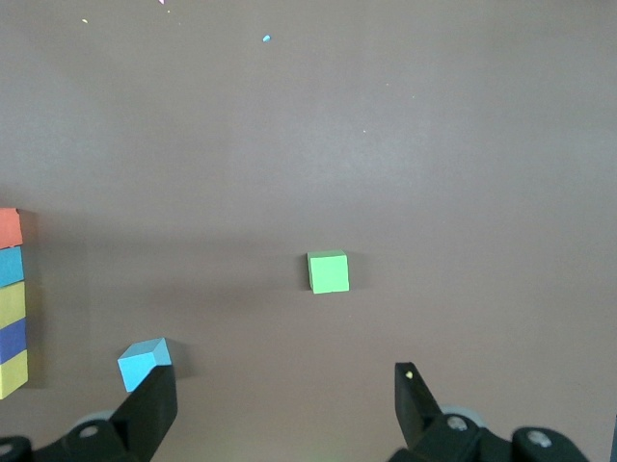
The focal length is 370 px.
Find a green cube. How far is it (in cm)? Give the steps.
Pixel: (328, 270)
Endpoints: (326, 251), (330, 293)
Apparent size = sqrt((330 - 326)**2 + (293 - 251)**2) = 42 px
Actual size ~ 6.9 cm
Distance = focal length * actual size / apparent size = 370 * 6.9 / 42 = 60.8 cm
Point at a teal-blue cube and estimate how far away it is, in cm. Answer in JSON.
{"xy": [144, 363], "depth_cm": 60.1}
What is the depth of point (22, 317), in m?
0.635
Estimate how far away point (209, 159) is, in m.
0.627
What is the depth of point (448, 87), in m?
0.630
